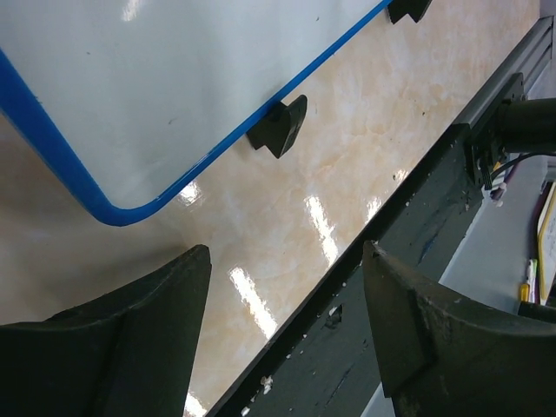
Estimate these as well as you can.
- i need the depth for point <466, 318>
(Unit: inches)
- 2.8 in
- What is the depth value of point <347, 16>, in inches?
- 6.2 in
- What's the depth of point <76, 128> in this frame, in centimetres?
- 7.2 cm
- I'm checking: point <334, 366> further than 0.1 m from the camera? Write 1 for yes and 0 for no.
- 1
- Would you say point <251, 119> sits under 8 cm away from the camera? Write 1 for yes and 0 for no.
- 0
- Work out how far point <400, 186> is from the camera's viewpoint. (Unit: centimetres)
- 29.6 cm
